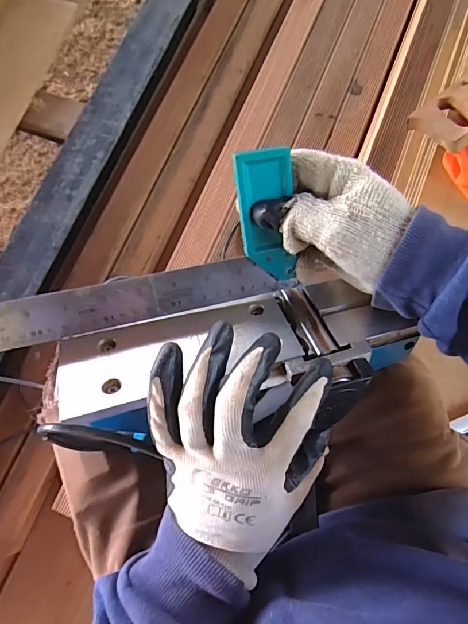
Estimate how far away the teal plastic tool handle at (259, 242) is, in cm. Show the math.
Edges: (265, 148), (279, 280)
Actual span ≈ 10.0 cm
Apparent span = √((279 - 265)² + (280 - 148)²) = 133 px
Focal length ≈ 420 px
Distance from the camera = focal length · actual span / apparent span = 420 · 10.0 / 133 = 31.6 cm
